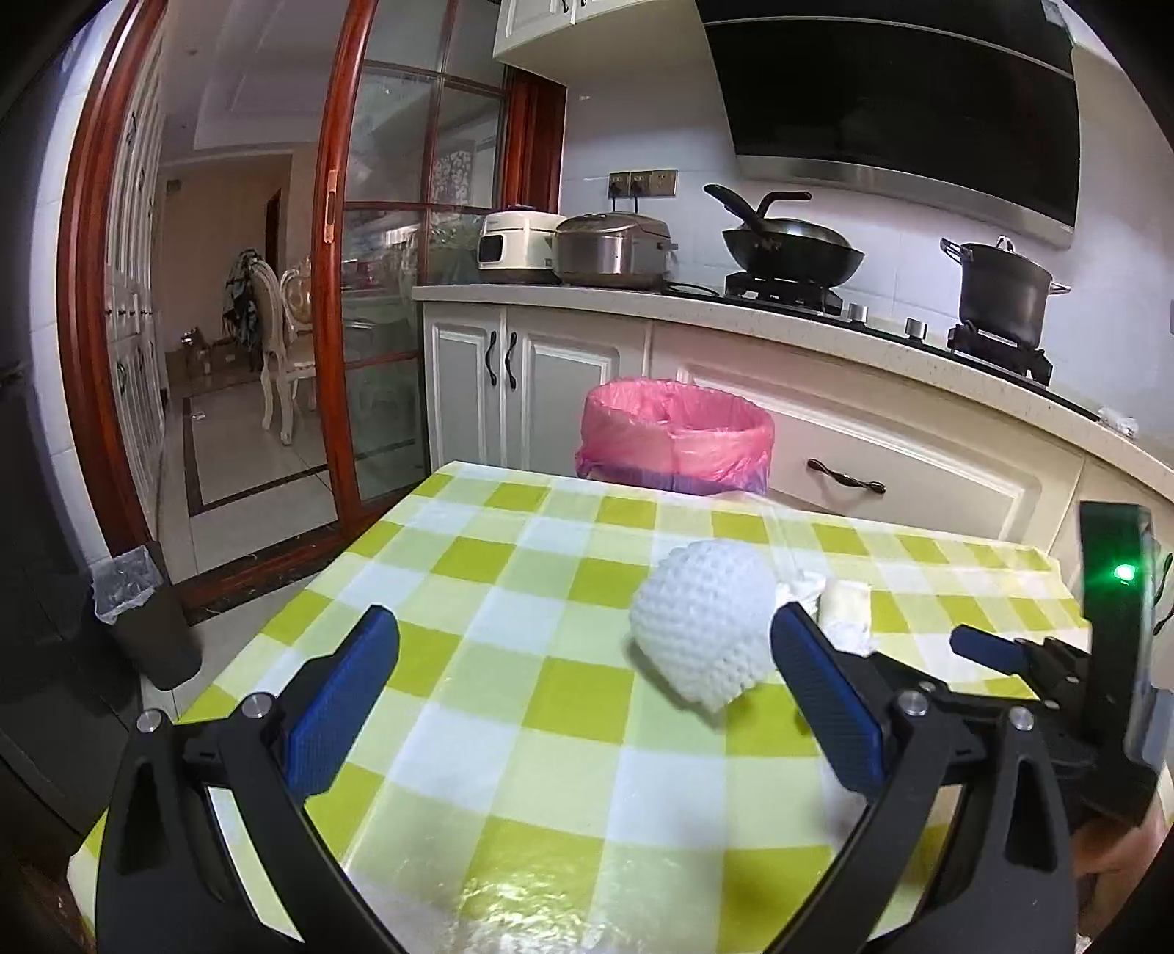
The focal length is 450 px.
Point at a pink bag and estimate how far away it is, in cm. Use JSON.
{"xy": [662, 435], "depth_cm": 47.3}
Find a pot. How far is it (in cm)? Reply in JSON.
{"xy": [792, 249], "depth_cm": 67.7}
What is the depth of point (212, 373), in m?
3.596
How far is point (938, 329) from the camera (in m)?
0.808
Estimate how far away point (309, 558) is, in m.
1.271
